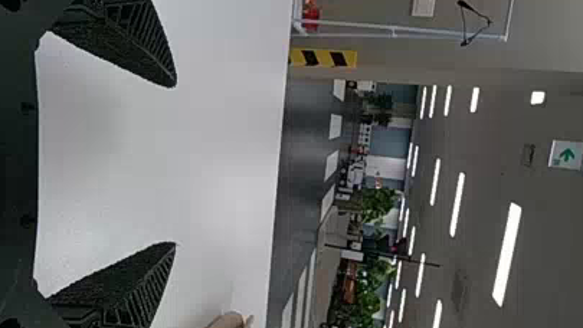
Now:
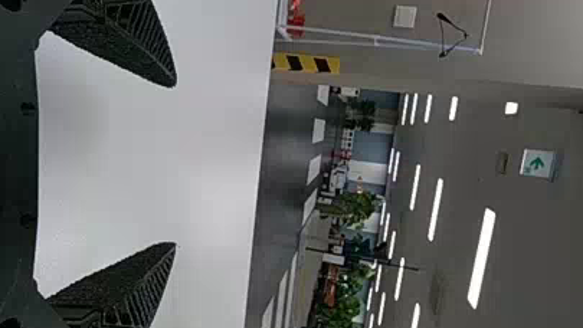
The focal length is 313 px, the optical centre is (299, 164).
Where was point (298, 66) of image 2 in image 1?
[314, 61]
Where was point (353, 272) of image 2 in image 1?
[372, 268]
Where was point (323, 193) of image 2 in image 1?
[340, 189]
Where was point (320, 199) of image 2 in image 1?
[338, 195]
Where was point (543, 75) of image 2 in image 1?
[574, 61]
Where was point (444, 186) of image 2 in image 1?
[465, 180]
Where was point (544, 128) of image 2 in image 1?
[575, 118]
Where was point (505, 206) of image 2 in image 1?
[532, 201]
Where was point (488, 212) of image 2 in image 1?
[513, 206]
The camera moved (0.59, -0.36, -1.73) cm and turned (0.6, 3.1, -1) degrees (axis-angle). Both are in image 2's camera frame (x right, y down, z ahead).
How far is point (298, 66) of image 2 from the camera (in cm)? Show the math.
Same point in image 1: (314, 61)
Lens distortion: small
Without the rotation = (314, 61) rotated by (-0.6, -3.1, 1) degrees = (299, 65)
Disparity in x = 299 - 298 = 1 px, too small to triangulate
Depth by eye ≈ 210.2 cm
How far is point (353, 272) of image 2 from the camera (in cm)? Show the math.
Same point in image 1: (372, 268)
Lens distortion: small
Without the rotation = (372, 268) rotated by (-0.6, -3.1, 1) degrees = (353, 272)
Disparity in x = 353 - 353 = 0 px, too small to triangulate
Depth by eye ≈ 1168.1 cm
